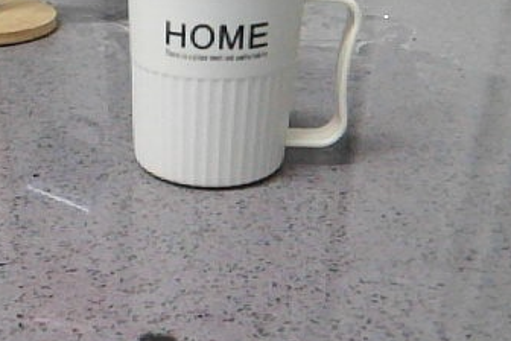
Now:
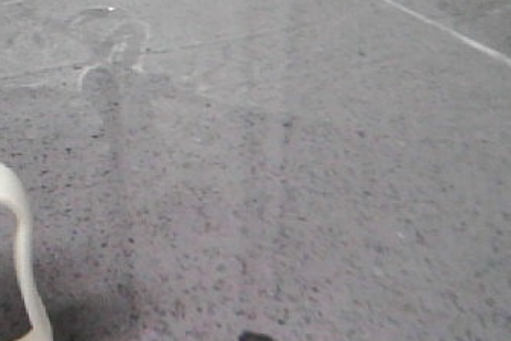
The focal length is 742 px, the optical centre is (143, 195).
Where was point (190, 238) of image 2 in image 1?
[437, 123]
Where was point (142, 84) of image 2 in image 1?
[407, 54]
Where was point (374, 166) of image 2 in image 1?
out of view
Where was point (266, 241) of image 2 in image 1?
[495, 131]
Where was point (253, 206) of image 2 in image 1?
[488, 117]
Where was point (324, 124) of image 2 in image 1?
out of view
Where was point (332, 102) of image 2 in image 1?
out of view
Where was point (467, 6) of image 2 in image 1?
out of view
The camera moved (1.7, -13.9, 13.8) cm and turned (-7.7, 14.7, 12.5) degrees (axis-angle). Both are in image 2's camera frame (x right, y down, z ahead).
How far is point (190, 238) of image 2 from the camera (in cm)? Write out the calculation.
Match in image 1: (437, 123)
Lens distortion: small
Without the rotation = (437, 123) rotated by (7.7, -14.7, -12.5) degrees = (207, -12)
Disparity in y = -12 − 238 = -250 px
Pixels from centre = -12 − 195 = -207 px
Depth = (focal length × move down − pixels from centre × move ahead) / disparity = (742 × (-13.9) − (-207) × 13.8) / (-250) = (-10313.8 − (-2856.6)) / (-250) = -7457.2 / (-250) = 29.8 cm
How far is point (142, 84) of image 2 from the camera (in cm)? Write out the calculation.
Match in image 1: (407, 54)
Lens distortion: small
Without the rotation = (407, 54) rotated by (7.7, -14.7, -12.5) degrees = (167, -76)
Disparity in y = -76 − 84 = -160 px
Pixels from centre = -76 − 195 = -271 px
Depth = (focal length × move down − pixels from centre × move ahead) / disparity = (742 × (-13.9) − (-271) × 13.8) / (-160) = (-10313.8 − (-3739.8)) / (-160) = -6574 / (-160) = 41.1 cm
